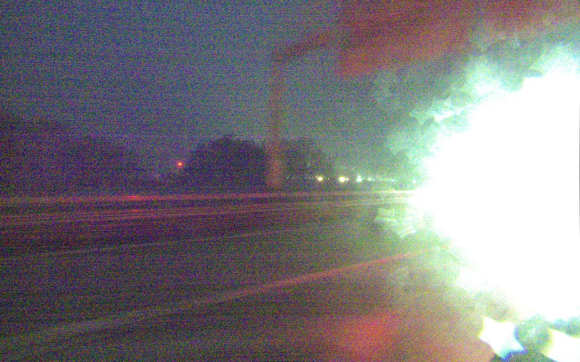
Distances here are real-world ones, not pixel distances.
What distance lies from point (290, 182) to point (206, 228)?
4.02m

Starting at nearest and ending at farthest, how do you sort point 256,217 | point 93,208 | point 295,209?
point 93,208
point 256,217
point 295,209

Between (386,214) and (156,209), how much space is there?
33.8 ft

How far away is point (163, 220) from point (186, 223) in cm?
72

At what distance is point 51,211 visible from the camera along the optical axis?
26.2 feet

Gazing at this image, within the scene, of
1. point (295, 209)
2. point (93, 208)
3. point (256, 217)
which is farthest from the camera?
point (295, 209)

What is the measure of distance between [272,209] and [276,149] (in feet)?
9.43

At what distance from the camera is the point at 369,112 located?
89.2 inches

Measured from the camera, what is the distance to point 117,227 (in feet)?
29.9

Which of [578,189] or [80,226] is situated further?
[578,189]

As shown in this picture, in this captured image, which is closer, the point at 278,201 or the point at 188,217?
the point at 188,217

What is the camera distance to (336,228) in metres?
10.3

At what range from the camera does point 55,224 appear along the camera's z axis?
8.28m

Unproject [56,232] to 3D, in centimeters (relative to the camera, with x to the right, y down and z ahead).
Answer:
(-614, 141, 802)

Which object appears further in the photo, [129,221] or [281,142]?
[281,142]

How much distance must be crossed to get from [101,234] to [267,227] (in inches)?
214

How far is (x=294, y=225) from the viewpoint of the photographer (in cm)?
1198

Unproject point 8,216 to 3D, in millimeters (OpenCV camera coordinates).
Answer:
(-6964, 935, 7528)

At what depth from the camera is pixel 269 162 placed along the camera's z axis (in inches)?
520

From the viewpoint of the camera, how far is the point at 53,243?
7727 millimetres

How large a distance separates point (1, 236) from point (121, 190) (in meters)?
2.92

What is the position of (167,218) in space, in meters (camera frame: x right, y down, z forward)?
(-3.94, 1.32, 9.97)

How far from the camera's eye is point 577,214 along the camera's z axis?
14037 millimetres
